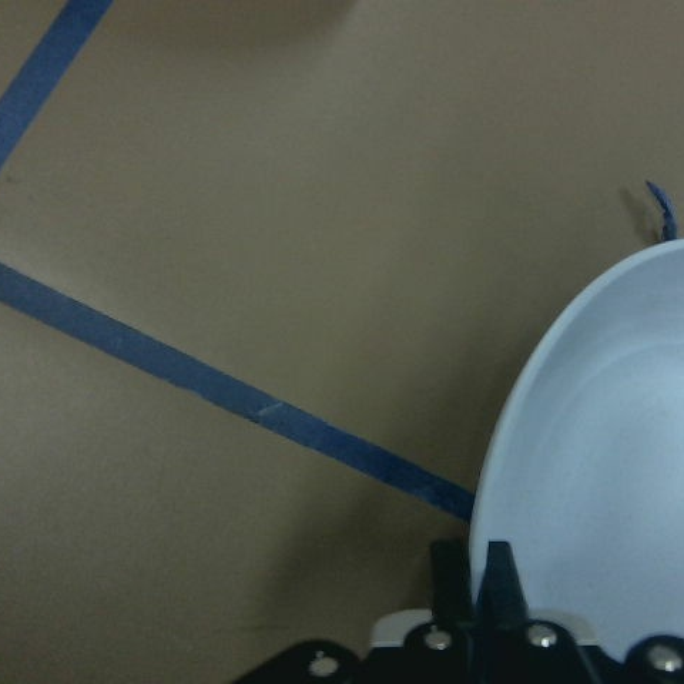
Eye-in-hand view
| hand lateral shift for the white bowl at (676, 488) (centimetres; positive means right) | 7.0 |
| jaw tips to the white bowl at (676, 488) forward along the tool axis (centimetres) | 5.3 |
